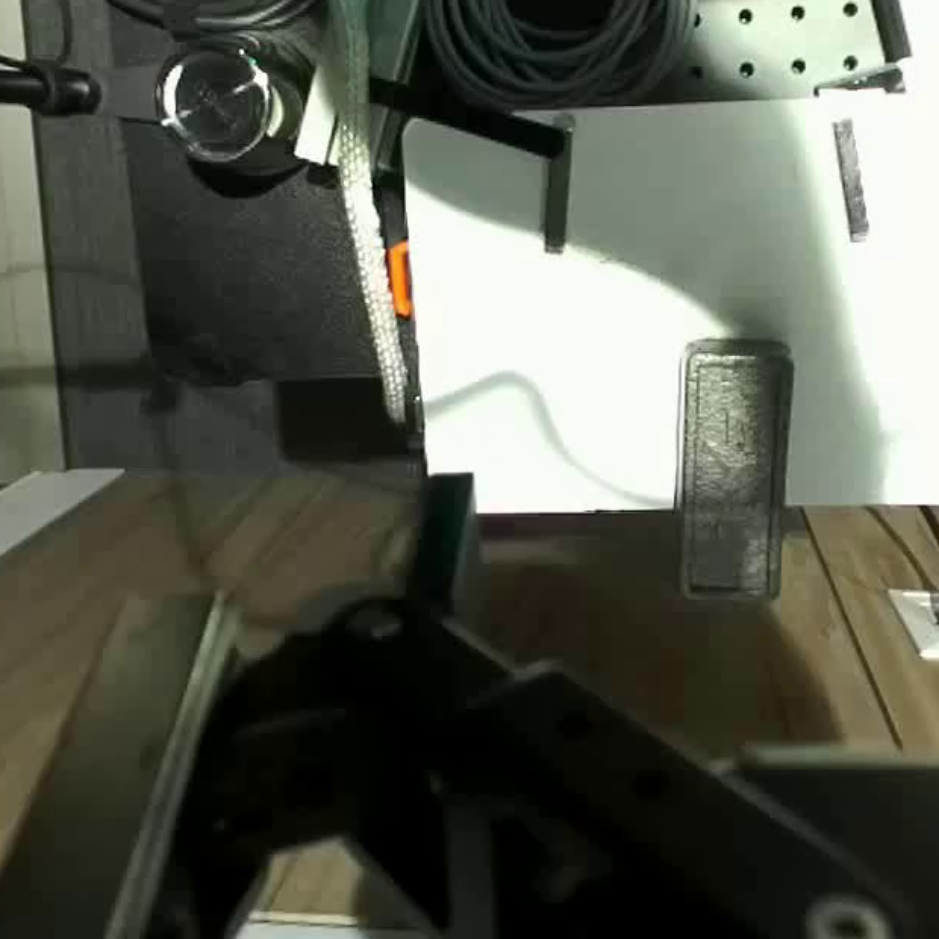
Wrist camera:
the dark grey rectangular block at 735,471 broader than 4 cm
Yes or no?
Yes.

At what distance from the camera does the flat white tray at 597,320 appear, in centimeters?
54.7 cm.

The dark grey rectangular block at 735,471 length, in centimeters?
13.2 cm.

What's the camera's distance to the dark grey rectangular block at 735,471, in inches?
21.9 in.

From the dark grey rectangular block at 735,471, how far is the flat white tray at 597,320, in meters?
0.103 m.

